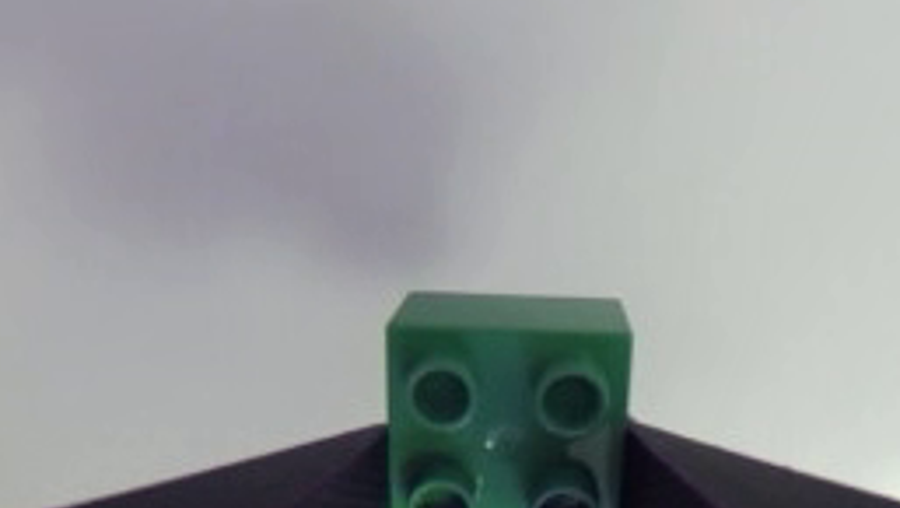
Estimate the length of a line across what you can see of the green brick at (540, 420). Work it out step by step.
Actual span: about 2.9 cm
Opposite edges: (386, 415), (624, 424)
Span in the image = sqrt((624 - 386)^2 + (424 - 415)^2) = 238 px
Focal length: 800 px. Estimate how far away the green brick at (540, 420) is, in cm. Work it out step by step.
Depth = focal length * actual span / span in the image = 800 * 2.9 / 238 = 9.7 cm
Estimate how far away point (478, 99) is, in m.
0.18
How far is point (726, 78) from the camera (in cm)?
17.6
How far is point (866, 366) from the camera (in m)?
0.17
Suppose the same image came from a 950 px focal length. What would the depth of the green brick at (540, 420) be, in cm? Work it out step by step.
Depth = focal length * actual span / span in the image = 950 * 2.9 / 238 = 11.6 cm
